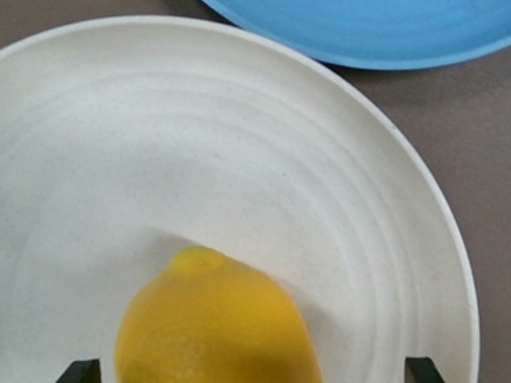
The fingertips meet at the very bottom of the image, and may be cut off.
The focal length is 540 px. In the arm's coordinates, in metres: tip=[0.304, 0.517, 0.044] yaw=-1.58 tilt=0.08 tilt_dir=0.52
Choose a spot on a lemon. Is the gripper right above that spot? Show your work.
Lemon: pixel (219, 376)
Where the gripper would land: (253, 369)
Gap right in the picture: about -0.008 m
Gap up in the picture: about 0.004 m
Picture right, in the arm's axes = (cos(yaw), sin(yaw)) = (cos(-1.58), sin(-1.58)) = (-0.009, -1.000)
Picture up, in the arm's axes = (-sin(yaw), cos(yaw)) = (1.000, -0.009)
Move = gap right * picture right + gap up * picture up = -0.008 * (-0.009, -1.000) + 0.004 * (1.000, -0.009) = (0.004, 0.008) m
New position = tip + move = (0.304, 0.517) + (0.004, 0.008) = (0.308, 0.525) m
Length of the move = sqrt(0.004^2 + 0.008^2) = 0.009 m
Lined up (within 0.02 m)? 0.009 < 0.02, so yes
